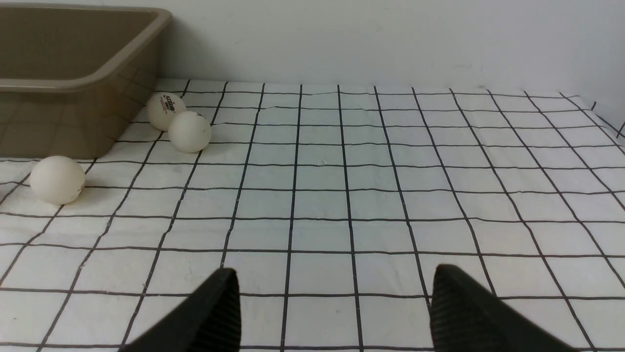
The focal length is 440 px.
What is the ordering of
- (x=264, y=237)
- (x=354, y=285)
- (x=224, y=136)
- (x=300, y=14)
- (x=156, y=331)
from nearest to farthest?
(x=156, y=331) → (x=354, y=285) → (x=264, y=237) → (x=224, y=136) → (x=300, y=14)

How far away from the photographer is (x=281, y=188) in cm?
39.0

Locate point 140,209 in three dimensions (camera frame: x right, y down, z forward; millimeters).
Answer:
(-150, 21, 367)

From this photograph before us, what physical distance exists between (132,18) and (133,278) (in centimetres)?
35.0

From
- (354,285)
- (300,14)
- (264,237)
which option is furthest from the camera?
(300,14)

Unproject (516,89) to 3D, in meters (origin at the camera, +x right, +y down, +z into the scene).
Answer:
(0.244, -0.118, 0.557)

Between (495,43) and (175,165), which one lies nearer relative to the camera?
(175,165)

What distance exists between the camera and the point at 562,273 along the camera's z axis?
313mm

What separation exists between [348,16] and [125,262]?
1.196ft

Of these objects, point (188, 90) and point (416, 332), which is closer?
point (416, 332)

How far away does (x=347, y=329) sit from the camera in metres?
0.273

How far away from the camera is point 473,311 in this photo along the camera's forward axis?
0.089 meters

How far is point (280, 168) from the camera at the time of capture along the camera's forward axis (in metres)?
0.416

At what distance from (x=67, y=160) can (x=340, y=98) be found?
0.300 m

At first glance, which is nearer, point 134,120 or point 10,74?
point 134,120

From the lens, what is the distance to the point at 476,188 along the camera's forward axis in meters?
0.391

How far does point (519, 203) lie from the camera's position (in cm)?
37.5

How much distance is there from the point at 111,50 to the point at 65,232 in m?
0.287

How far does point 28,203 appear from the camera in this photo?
37.3 cm

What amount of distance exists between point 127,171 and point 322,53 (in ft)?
0.889

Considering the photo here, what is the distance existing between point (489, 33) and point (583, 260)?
11.98 inches

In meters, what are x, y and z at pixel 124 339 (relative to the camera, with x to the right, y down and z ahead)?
(-0.118, 0.093, 0.266)

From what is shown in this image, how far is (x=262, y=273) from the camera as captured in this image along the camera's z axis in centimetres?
30.8
